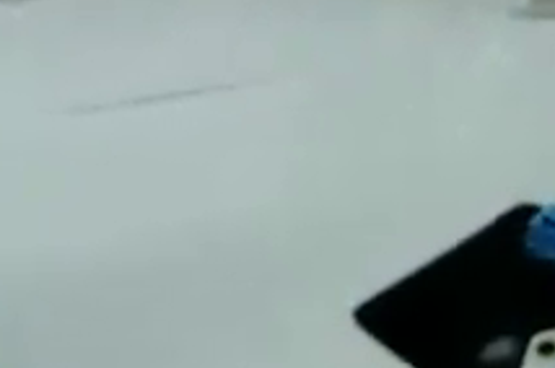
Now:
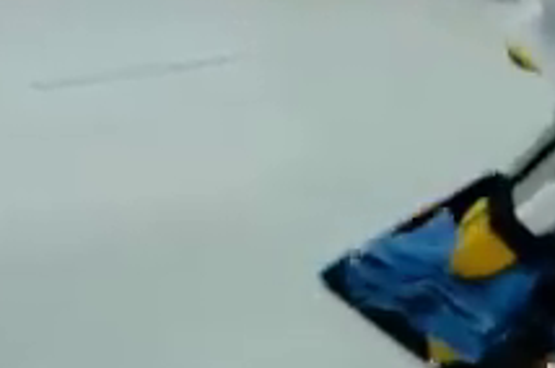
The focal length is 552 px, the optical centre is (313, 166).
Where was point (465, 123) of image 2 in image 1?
[494, 147]
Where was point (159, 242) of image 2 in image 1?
[190, 275]
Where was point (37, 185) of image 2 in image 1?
[67, 215]
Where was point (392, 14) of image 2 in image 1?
[420, 32]
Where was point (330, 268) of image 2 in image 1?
[363, 304]
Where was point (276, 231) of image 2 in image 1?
[306, 264]
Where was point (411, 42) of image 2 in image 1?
[439, 63]
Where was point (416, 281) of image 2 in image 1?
moved
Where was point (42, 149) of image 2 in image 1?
[72, 177]
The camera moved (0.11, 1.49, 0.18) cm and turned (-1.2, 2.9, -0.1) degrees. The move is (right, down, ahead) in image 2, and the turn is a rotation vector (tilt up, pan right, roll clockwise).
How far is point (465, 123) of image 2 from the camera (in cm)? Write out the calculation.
In image 1: (494, 147)
Lens distortion: too large to triangulate
Estimated depth ≈ 57.8 cm
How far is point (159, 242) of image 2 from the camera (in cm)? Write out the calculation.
In image 1: (190, 275)
Lens distortion: too large to triangulate
Estimated depth ≈ 35.1 cm
